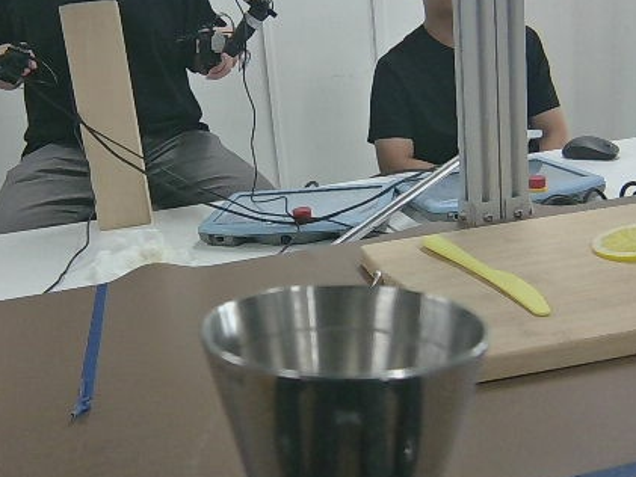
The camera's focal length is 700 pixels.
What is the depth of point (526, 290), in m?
0.496
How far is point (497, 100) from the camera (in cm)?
67.4
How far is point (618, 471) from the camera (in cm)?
33.2
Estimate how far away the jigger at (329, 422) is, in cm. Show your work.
True size ~ 4.2 cm
Edges: (230, 422), (460, 422)
Size in pixels = 460 - 230 = 230 px
Distance = focal length * true size / size in pixels = 700 * 4.2 / 230 = 12.8 cm
